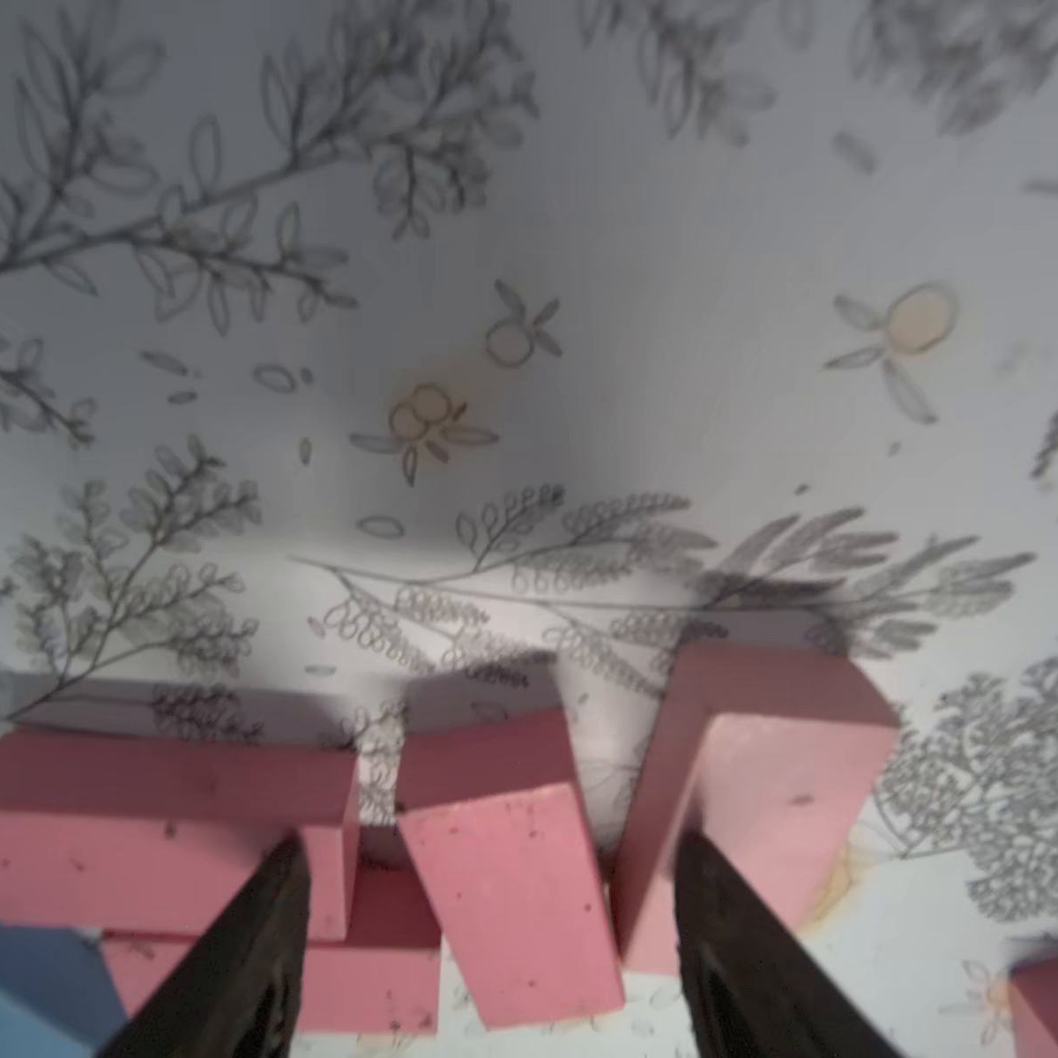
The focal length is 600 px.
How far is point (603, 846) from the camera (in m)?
0.117
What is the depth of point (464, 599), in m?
0.092
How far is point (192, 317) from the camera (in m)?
0.074
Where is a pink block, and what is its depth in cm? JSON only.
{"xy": [490, 795], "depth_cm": 9.1}
